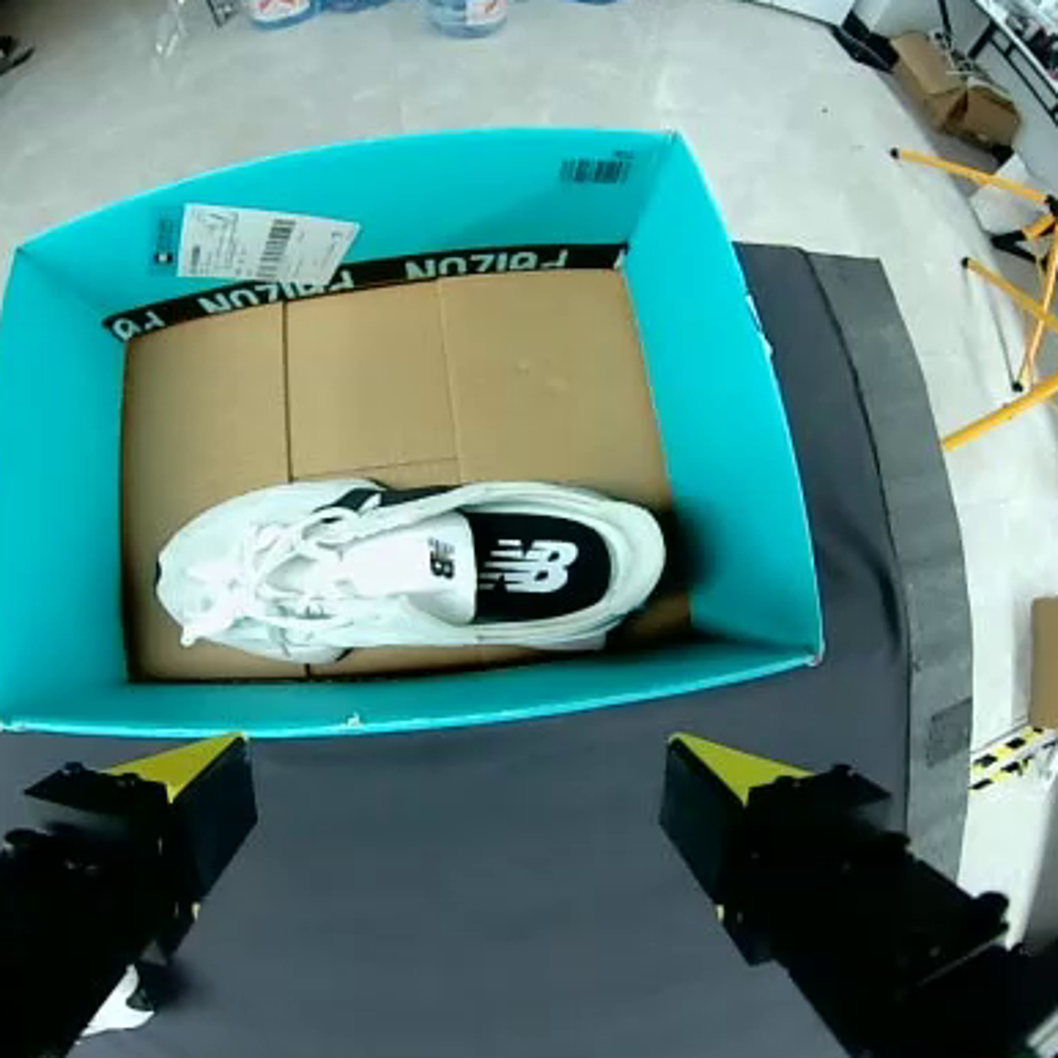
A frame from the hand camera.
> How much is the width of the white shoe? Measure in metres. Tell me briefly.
0.077 metres, roughly.
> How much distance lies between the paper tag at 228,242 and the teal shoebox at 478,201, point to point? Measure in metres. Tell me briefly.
About 0.156 metres.
